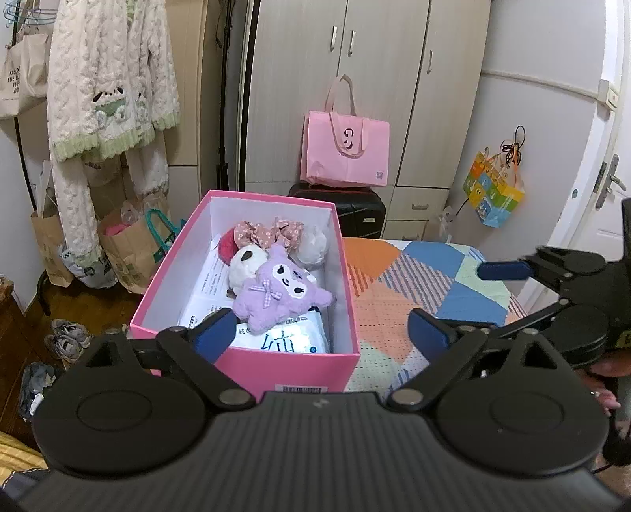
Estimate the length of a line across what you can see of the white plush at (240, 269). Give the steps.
Real size: about 6.8 cm
Opposite edges: (228, 286), (259, 246)
Size in the image = sqrt((259 - 228)^2 + (286 - 246)^2) = 51 px
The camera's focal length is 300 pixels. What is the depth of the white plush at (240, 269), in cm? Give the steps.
Distance from the camera = focal length * real size / size in the image = 300 * 6.8 / 51 = 40.0 cm
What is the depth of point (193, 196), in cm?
121.3
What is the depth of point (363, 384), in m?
0.320
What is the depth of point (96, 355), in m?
0.066
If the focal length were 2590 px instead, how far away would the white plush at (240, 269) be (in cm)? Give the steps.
Distance from the camera = focal length * real size / size in the image = 2590 * 6.8 / 51 = 345.3 cm
